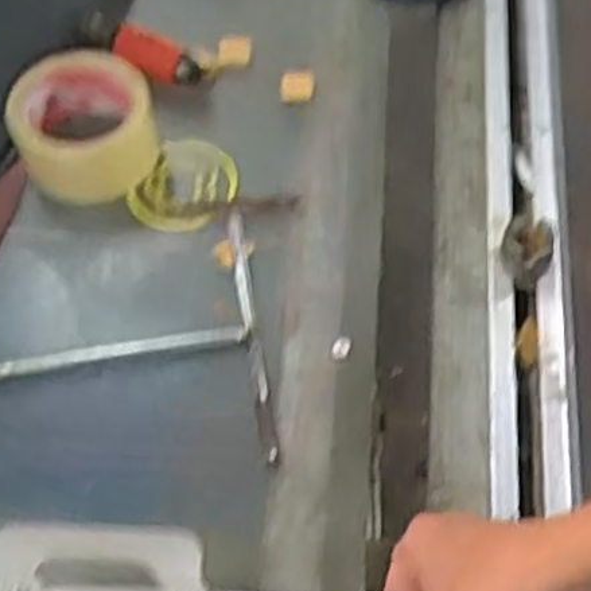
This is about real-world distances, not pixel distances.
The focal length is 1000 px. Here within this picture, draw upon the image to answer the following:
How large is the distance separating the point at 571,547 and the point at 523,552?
0.080ft

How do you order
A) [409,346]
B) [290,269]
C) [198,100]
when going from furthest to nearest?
[409,346] → [198,100] → [290,269]

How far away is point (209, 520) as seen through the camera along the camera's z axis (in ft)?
2.143

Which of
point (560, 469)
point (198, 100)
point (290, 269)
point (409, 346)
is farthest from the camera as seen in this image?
point (409, 346)

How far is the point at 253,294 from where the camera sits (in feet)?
2.338

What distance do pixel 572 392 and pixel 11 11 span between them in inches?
20.56

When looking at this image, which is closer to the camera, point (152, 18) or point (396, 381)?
point (152, 18)

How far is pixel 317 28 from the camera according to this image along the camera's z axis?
85.0cm

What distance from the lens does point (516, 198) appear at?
74.2 cm

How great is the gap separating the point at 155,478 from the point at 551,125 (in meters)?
0.391

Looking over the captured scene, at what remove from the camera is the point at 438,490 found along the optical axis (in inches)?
24.74

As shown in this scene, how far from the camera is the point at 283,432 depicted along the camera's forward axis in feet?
2.190

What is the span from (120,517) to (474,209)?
337 millimetres

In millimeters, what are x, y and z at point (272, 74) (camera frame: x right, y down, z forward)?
(-15, -172, 829)

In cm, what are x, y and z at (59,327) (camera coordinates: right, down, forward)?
(-16.1, 2.5, 71.9)

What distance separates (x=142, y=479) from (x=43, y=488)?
2.48 inches

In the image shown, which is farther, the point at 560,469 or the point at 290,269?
the point at 290,269

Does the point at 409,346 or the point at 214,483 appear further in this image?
the point at 409,346

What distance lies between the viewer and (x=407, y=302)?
1.527m

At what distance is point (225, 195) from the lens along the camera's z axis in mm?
776

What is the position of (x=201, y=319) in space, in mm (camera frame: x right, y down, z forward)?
(-64, 18, 704)

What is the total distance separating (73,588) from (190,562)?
0.070 metres

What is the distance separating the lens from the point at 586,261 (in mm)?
1618
